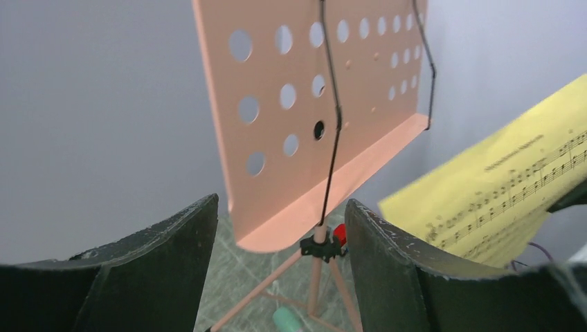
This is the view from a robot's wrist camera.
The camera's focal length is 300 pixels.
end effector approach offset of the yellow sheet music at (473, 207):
0.023m
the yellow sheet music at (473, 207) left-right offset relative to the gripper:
Right: 0.124m
